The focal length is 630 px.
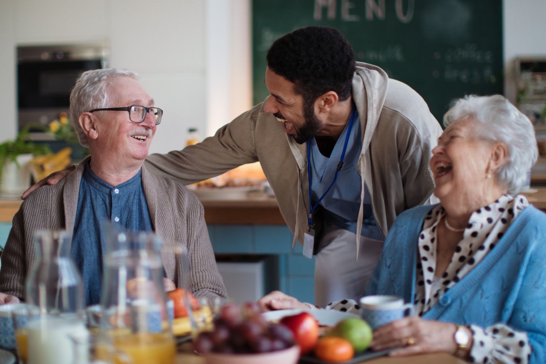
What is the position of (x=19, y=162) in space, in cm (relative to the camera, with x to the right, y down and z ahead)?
(-130, -10, 320)

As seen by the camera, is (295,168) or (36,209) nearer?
(36,209)

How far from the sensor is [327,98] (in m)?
1.96

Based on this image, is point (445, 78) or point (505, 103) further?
point (445, 78)

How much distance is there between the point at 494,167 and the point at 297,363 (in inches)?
30.4

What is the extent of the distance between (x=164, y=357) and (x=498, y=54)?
4.64 m

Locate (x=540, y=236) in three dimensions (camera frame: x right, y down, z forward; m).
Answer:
(0.61, 0.12, 1.44)

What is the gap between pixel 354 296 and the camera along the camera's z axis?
2.31 m

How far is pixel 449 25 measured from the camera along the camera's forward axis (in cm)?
499

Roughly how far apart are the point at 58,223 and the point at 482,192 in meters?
1.19

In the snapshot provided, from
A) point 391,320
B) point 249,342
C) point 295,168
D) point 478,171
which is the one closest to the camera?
point 249,342

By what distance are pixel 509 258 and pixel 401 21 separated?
3.92m

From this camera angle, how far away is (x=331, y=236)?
2.31 metres

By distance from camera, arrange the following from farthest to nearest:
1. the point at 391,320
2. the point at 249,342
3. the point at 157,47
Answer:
the point at 157,47 > the point at 391,320 > the point at 249,342

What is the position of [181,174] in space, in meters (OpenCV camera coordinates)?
(-0.34, -0.03, 2.33)

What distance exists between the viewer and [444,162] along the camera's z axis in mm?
1626

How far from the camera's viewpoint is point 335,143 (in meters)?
2.12

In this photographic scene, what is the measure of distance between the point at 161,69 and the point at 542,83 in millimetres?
2918

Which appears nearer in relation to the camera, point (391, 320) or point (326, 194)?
point (391, 320)

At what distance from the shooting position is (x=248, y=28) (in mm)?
5287

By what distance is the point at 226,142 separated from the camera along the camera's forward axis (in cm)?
233

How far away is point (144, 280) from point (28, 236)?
979mm

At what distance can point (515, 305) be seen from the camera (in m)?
1.41
